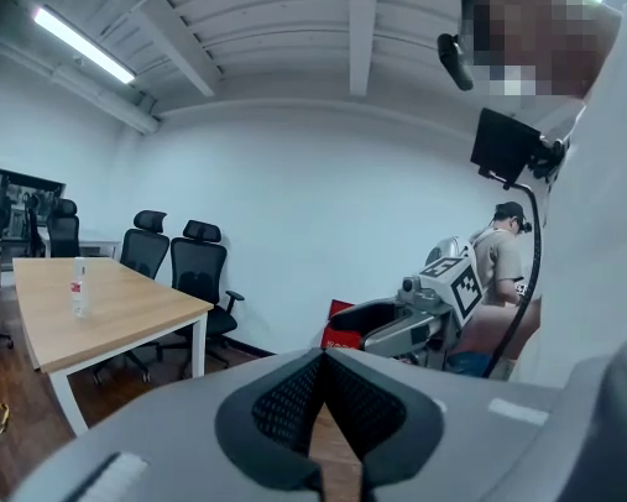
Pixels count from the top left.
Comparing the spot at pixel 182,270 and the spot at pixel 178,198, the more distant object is the spot at pixel 178,198.
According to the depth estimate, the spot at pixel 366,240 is 1.3 m from the camera.
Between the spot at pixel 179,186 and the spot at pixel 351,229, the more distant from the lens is the spot at pixel 179,186.
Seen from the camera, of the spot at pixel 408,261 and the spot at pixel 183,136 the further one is the spot at pixel 183,136.
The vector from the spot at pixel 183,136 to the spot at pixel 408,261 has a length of 2.4 m.
